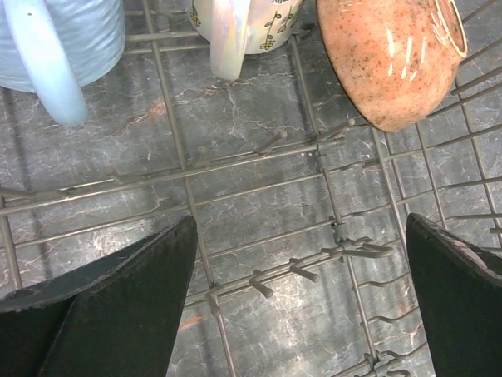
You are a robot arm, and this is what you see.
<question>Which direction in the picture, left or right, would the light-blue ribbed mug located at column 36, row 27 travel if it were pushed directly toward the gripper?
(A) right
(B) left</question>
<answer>A</answer>
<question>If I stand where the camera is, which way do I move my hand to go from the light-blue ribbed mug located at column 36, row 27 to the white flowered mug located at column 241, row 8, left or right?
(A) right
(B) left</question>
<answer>A</answer>
